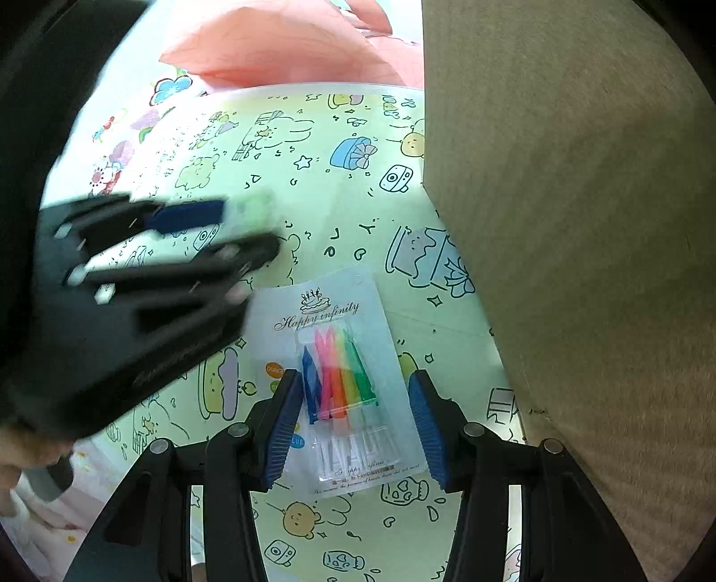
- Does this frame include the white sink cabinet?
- Nope.
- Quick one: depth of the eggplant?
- I can't spot any eggplant.
- Camera distance of the candle pack?
- 12.9 centimetres.
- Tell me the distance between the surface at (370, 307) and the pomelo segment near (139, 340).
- I can't spot any pomelo segment.
